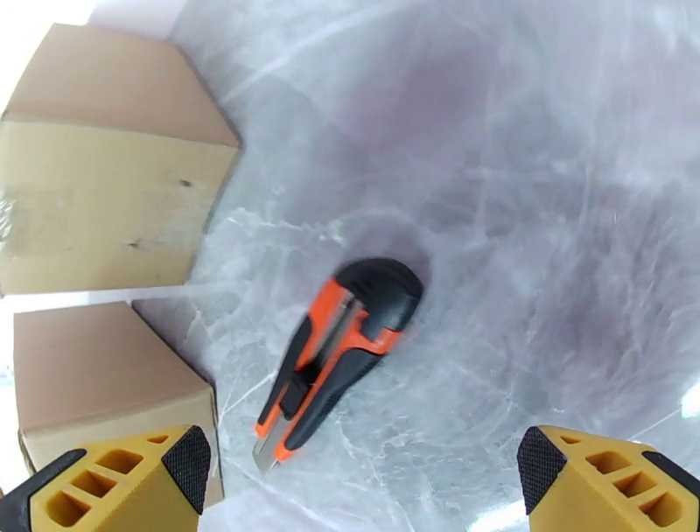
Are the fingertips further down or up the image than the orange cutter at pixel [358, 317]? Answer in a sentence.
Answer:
In the image, the fingertips appear further down.
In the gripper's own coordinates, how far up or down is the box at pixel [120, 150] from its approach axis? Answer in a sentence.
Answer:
The up/down move of the end effector in its own frame that lines it up with the box at pixel [120, 150] is 69 mm up.
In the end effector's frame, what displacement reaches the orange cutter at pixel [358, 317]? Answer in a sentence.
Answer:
That's 3 mm left, 1 mm up and 63 mm forward.
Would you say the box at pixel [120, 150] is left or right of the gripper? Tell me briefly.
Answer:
Left, no doubt.
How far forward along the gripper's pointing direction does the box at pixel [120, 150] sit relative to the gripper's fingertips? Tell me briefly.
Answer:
112 mm ahead.
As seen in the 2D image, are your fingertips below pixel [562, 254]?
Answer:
Yes.
